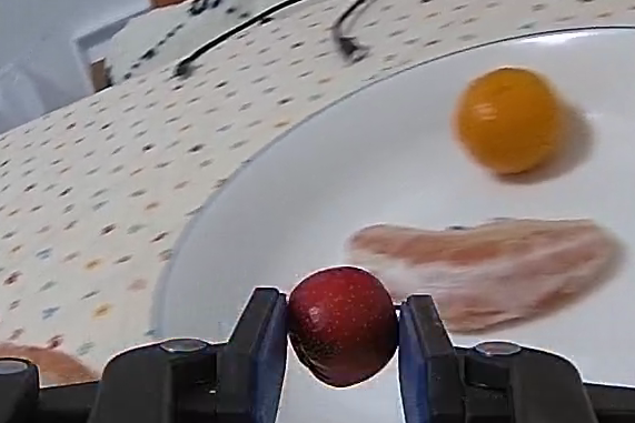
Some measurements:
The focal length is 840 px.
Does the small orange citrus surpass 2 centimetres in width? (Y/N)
Y
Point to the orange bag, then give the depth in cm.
not in the image
